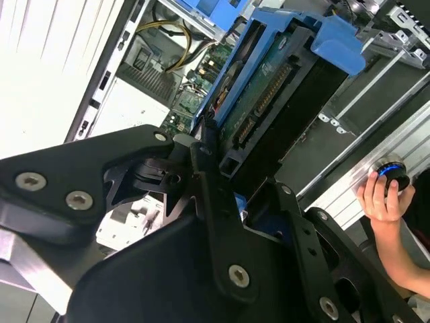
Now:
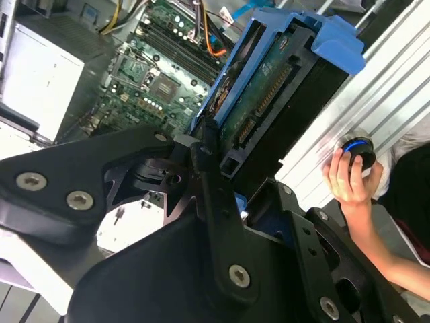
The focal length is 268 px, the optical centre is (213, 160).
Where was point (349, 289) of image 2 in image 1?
on the gripper
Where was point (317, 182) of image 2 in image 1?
[350, 200]
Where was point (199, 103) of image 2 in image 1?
hidden
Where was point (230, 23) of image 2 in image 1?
hidden
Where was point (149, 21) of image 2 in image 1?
[213, 63]
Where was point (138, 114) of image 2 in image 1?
hidden
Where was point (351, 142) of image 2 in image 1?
[385, 166]
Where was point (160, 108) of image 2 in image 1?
hidden
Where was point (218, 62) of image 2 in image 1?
hidden
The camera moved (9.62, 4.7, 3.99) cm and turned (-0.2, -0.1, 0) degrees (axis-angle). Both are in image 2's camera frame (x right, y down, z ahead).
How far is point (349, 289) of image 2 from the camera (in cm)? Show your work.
In image 1: it moves with the camera, so can't triangulate
Estimated depth ≈ 9.4 cm
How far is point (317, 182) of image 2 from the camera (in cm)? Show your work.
In image 1: (350, 200)
Lens distortion: small
Corrected for the turn = (350, 200) rotated by (0.2, 0.1, 0) degrees = (351, 199)
Disparity in x = 351 - 317 = 34 px
Pixels from centre = 351 - 213 = 138 px
Depth = (focal length × move right - pixels from centre × move ahead) / disparity = (268 × 9.62 - 138 × 3.99) / 34 = (2578.16 - 550.62) / 34 = 2027.54 / 34 = 59.6 cm
